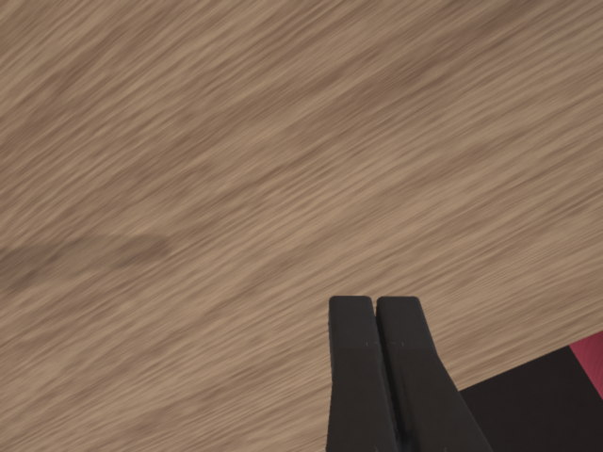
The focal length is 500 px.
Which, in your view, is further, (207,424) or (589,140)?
(207,424)

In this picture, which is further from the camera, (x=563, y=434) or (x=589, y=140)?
(x=563, y=434)

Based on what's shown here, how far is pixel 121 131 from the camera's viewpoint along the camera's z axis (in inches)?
5.70

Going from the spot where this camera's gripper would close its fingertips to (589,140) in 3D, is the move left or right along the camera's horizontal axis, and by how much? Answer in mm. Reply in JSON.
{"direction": "right", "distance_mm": 66}

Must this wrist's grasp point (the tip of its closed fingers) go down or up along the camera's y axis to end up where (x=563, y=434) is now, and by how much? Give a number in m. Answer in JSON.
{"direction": "down", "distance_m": 0.184}

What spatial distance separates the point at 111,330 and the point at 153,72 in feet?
0.317

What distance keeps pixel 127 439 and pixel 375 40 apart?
186 millimetres

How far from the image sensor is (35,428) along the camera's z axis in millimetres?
211

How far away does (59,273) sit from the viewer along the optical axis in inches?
6.71

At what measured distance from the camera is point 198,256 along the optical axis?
16.6 cm

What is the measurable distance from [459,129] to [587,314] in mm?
86

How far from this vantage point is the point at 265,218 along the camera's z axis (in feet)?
0.520

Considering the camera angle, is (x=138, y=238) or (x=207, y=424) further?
(x=207, y=424)

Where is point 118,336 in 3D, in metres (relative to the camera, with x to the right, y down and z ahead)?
(-0.067, 0.040, 0.184)

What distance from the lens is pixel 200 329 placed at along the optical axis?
18.2cm

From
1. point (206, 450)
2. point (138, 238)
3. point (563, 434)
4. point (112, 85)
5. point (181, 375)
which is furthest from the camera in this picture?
point (563, 434)

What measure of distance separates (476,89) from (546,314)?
8.6 cm

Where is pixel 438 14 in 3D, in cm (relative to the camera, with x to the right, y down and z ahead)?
(3.5, -5.3, 12.8)

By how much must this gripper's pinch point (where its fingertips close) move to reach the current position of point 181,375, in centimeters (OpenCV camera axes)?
(-6.2, 3.8, 8.0)

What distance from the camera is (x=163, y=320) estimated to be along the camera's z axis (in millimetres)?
180

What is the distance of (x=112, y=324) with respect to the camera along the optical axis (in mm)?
181

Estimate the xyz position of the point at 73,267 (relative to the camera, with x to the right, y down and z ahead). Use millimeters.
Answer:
(-77, 14, 169)

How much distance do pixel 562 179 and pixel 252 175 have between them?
0.301 ft

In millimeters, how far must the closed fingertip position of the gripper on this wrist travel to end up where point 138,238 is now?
86

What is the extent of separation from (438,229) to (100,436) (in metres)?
0.164

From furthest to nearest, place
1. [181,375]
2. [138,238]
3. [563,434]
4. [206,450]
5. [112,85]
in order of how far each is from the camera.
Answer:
[563,434] → [206,450] → [181,375] → [138,238] → [112,85]

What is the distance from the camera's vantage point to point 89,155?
14.9cm
